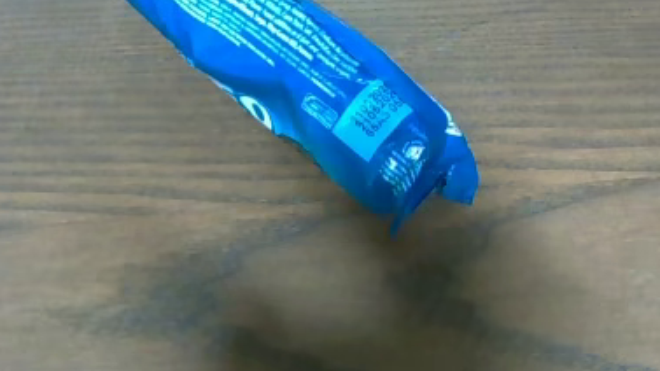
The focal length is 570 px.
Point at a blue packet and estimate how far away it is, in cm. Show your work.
Pixel: (300, 69)
Edges: (239, 102), (318, 5)
Size in pixels = √((318 - 239)² + (102 - 5)²) = 125 px
Actual size ≈ 4.5 cm
Depth = focal length · actual size / size in pixels = 570 · 4.5 / 125 = 20.5 cm
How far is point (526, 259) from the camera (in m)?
0.205
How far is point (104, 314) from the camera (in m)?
0.203
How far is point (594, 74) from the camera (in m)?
0.233
